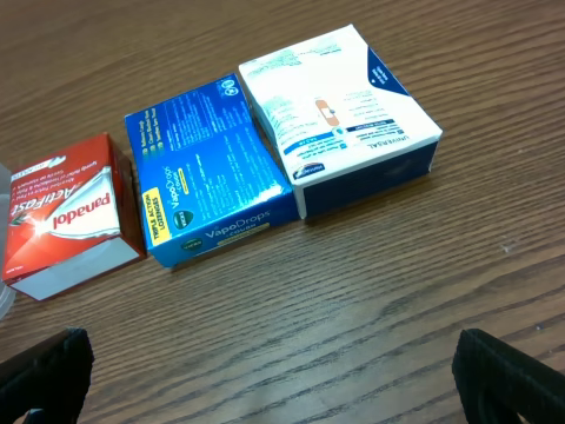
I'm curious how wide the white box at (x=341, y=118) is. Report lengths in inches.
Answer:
3.1
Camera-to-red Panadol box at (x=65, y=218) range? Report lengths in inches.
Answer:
8.7
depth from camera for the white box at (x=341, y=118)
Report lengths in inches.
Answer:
8.0
